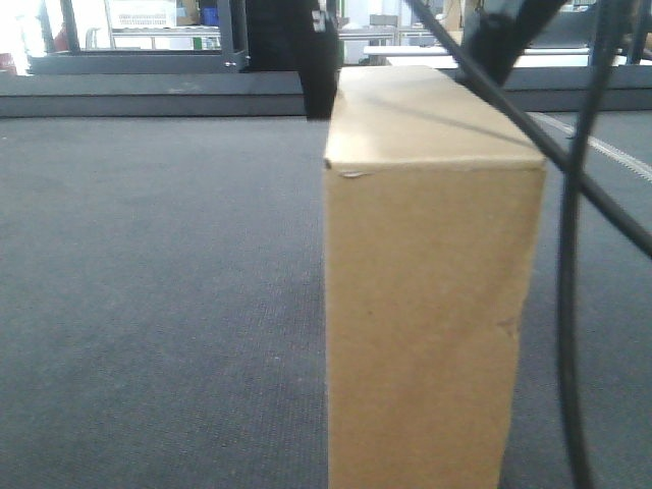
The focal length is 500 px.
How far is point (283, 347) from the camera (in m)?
0.309
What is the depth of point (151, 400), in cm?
26.8
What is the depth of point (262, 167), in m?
0.687
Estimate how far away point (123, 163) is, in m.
0.719
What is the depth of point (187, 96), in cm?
96.0
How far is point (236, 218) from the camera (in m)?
0.520
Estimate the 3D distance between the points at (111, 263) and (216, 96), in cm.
60.8
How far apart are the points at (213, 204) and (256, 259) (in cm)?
15.5
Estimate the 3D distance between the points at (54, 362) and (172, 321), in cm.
7.4
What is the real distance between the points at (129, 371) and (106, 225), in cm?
26.3
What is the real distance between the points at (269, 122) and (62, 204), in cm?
47.4
